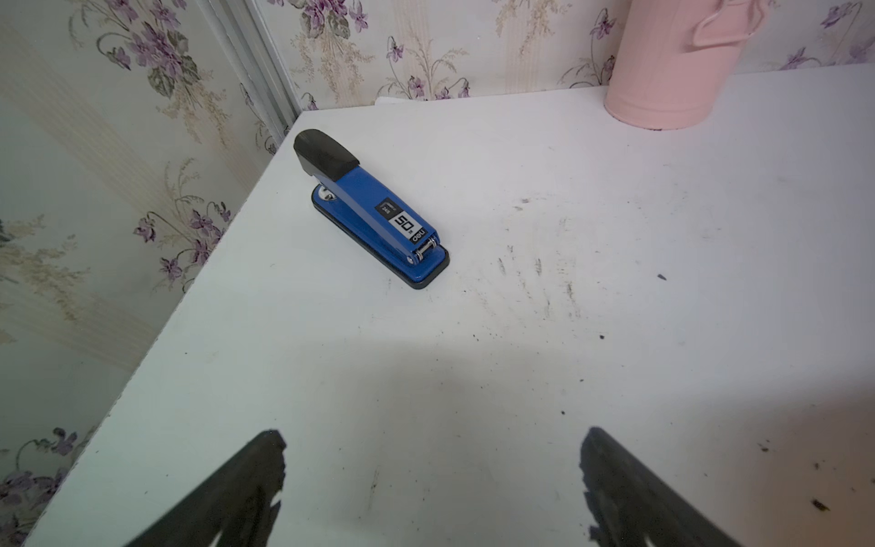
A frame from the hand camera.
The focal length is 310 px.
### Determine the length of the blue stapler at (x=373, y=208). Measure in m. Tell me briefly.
Probably 0.152 m.

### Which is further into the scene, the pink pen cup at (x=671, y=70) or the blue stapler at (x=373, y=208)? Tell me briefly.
The pink pen cup, I'd say.

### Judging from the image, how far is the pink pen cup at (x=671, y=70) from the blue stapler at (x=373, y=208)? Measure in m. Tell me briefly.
Looks like 0.259 m.

